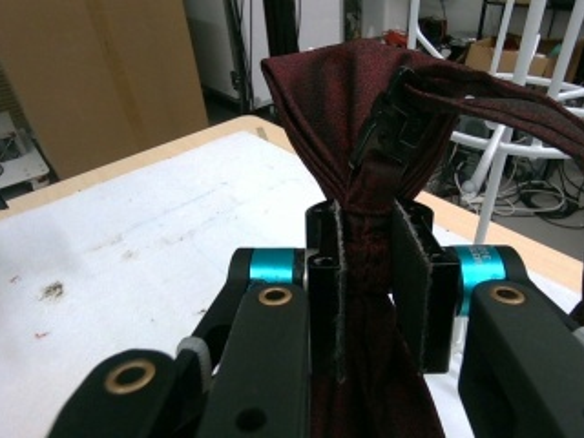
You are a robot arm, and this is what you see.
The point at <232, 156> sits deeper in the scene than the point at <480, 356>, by 0.537 m.
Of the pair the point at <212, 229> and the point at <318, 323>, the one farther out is the point at <212, 229>.
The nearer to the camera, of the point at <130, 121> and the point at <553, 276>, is the point at <553, 276>.
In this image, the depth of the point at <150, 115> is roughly 1.931 m.
